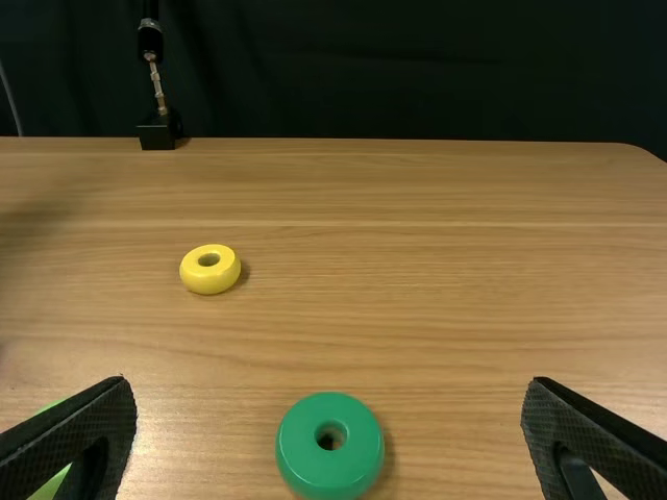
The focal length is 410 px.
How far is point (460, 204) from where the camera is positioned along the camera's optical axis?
45.0cm

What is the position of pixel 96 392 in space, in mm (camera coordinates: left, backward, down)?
(48, -83, 29)

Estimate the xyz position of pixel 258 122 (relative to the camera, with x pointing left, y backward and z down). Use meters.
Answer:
(0.118, -0.701, -0.225)

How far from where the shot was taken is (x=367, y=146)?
57.7cm

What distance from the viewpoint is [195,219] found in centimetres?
42.1

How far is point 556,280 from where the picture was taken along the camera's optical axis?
34.8 cm

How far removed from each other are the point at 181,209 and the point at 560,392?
1.365 feet

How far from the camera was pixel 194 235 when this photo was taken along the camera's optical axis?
396mm

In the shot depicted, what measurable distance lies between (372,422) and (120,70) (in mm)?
690

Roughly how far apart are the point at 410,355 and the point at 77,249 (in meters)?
0.316

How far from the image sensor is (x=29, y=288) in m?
0.335

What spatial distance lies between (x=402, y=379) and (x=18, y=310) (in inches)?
11.73

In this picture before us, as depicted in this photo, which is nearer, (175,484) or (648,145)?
(175,484)

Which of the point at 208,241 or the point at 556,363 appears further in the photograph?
the point at 208,241

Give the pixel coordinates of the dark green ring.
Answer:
(314,467)

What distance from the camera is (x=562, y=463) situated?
0.081 m

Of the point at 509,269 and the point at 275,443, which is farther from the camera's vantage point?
the point at 509,269

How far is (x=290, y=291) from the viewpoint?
0.334 meters
